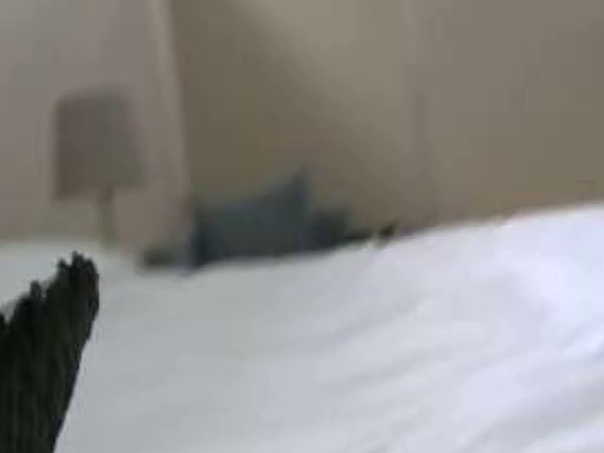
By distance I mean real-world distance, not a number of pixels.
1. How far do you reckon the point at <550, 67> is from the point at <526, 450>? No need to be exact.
It comes to 311 centimetres.
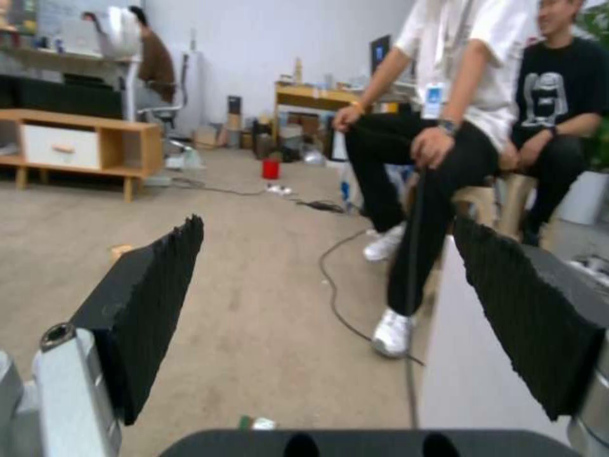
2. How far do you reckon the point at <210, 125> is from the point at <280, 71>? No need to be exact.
It comes to 113 centimetres.
